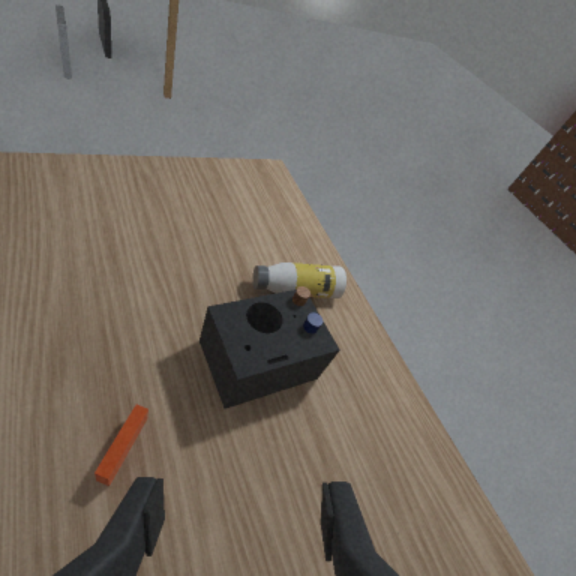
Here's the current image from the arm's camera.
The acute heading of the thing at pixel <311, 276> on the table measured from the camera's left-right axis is 11°.
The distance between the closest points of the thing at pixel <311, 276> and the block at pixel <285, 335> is 2.8 centimetres.
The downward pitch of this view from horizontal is 46°.
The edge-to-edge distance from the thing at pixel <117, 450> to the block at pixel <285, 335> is 7.2 centimetres.
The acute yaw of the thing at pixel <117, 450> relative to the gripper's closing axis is 73°.
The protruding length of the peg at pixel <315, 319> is 1.4 centimetres.
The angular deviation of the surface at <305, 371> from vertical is 0°.
